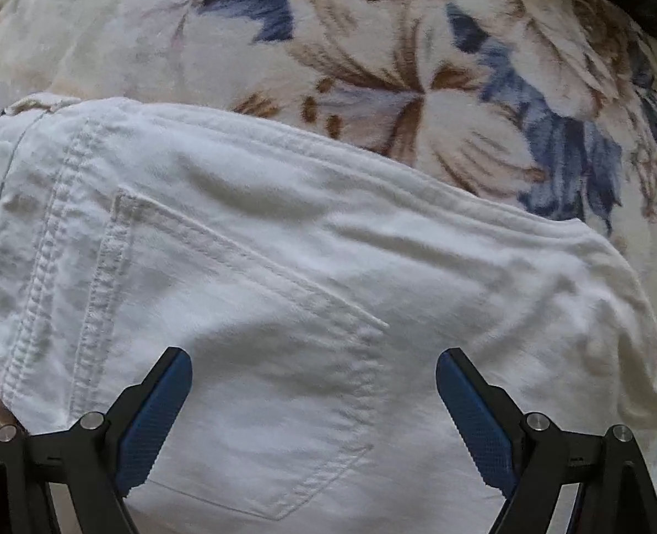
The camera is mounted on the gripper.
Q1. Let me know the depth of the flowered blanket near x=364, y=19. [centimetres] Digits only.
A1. 14.7

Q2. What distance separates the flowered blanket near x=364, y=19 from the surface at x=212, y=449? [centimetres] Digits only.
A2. 23.0

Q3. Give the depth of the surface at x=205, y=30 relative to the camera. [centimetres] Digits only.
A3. 14.3

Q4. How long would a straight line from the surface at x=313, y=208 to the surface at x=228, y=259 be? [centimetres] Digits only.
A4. 4.1

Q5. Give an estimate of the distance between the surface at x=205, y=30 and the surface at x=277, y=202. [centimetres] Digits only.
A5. 11.2

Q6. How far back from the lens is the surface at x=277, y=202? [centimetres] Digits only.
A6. 13.8

